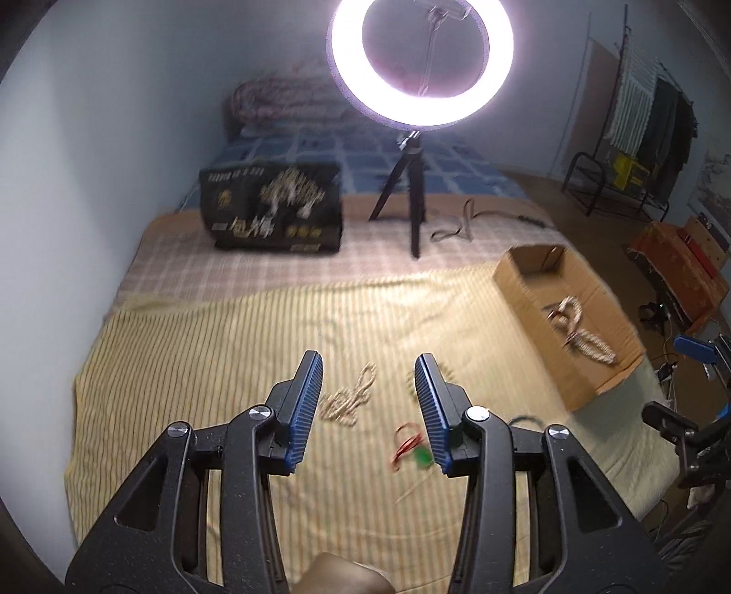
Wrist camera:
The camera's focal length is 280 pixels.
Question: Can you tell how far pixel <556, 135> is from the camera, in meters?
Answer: Approx. 1.537 meters.

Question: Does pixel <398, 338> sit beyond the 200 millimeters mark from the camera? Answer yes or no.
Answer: Yes.

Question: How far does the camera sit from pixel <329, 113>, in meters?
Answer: Approx. 0.957 meters.

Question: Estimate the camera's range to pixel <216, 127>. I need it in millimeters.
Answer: Approx. 809 millimeters.

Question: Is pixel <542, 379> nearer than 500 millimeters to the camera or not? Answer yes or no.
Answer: Yes.

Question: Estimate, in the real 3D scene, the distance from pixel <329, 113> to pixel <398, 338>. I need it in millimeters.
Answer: Approx. 987 millimeters.

